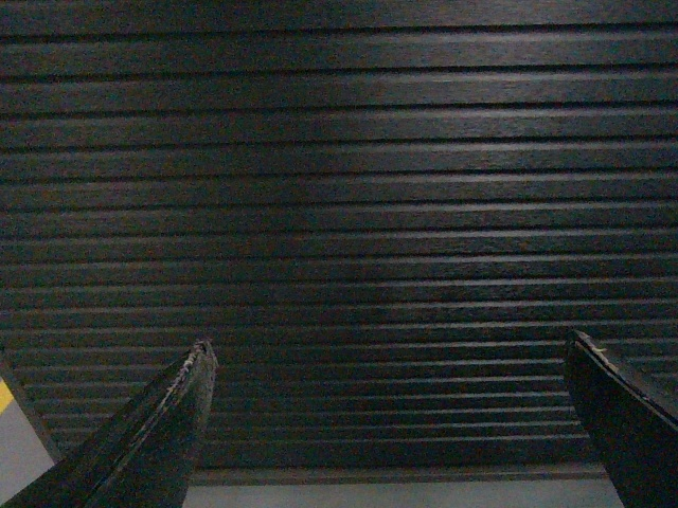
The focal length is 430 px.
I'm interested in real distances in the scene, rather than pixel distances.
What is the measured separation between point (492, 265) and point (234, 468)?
0.352 m

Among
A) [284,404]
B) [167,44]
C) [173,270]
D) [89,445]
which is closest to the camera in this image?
[89,445]

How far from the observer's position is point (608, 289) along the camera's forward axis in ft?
1.137

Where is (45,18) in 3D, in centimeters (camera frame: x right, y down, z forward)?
(-17.7, -14.4, 24.9)

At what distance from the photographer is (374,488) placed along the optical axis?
470mm

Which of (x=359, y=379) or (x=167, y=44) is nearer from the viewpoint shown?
(x=167, y=44)

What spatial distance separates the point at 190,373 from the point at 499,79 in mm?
262

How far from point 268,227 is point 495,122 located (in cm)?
17.3

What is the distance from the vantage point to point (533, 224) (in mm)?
317

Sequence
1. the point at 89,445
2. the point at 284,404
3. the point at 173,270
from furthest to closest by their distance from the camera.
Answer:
the point at 284,404
the point at 173,270
the point at 89,445

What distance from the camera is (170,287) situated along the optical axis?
343 mm

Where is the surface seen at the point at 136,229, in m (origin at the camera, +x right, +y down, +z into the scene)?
(-0.159, -0.026, 0.319)

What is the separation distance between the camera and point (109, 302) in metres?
0.349

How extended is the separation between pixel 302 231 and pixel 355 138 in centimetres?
8.1

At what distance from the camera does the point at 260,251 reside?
0.327 m

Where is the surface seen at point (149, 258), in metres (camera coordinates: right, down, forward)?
(-0.155, -0.004, 0.331)

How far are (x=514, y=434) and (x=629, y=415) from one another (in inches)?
16.01

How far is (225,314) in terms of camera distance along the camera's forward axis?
0.356 metres

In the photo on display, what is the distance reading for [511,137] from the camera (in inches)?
11.30

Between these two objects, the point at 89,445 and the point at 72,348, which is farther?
the point at 72,348

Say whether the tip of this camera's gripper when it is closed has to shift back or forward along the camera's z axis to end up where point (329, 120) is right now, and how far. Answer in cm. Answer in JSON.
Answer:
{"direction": "forward", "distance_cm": 17.5}

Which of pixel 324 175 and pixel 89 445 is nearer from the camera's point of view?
pixel 89 445

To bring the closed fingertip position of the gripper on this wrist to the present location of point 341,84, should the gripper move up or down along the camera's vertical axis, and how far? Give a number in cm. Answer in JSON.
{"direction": "up", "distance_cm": 13.5}

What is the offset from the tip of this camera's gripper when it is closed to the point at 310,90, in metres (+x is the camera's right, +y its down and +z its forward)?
(-0.032, -0.132, 0.167)

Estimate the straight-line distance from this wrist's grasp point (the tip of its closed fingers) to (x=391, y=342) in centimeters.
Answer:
28.0

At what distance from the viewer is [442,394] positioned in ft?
1.344

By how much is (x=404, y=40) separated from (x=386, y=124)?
50 millimetres
